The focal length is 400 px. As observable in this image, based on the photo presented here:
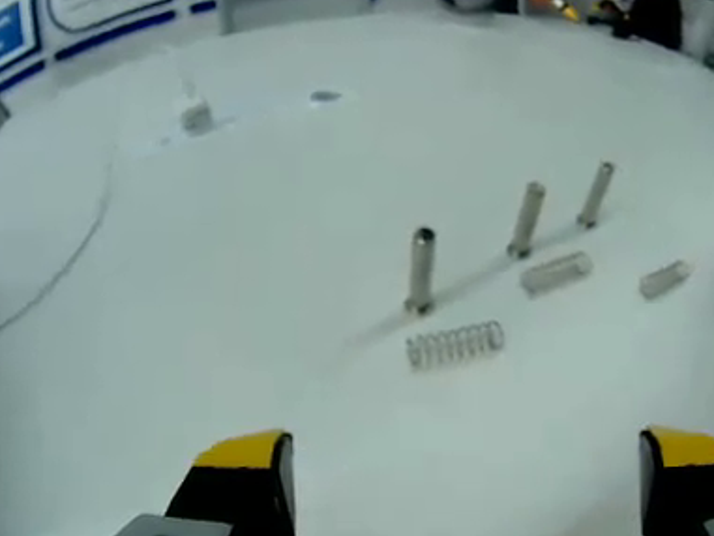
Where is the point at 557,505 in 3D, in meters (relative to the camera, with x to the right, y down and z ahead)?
(0.086, 0.115, 0.147)

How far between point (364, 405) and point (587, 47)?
106.9 centimetres

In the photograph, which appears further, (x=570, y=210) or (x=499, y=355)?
(x=570, y=210)

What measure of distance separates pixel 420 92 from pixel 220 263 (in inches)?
14.13

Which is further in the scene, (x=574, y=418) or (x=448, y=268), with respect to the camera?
(x=448, y=268)

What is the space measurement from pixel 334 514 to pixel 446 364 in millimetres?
102

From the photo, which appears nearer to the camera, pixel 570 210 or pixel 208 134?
pixel 570 210

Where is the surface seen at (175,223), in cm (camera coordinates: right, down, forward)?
(-15.5, -3.4, 31.0)

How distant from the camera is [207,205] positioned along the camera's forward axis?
1.064 feet

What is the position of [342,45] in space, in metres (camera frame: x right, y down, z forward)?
(-0.050, -0.418, 0.679)

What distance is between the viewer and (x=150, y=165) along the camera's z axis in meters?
0.381

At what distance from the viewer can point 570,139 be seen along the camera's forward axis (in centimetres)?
39.5

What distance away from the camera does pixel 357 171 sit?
0.348 m

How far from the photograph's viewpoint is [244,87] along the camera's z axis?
0.526 meters

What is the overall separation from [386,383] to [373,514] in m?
0.071

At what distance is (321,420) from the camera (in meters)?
0.193

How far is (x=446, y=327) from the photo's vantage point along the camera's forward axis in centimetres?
22.8

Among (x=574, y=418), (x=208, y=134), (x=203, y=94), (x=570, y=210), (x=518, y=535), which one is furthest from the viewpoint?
(x=203, y=94)

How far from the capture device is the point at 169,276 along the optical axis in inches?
10.59

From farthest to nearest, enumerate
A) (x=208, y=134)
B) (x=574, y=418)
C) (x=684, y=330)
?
(x=208, y=134)
(x=684, y=330)
(x=574, y=418)

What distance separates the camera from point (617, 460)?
0.155 metres

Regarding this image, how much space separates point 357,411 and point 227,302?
0.366 ft

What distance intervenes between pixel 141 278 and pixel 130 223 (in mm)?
77
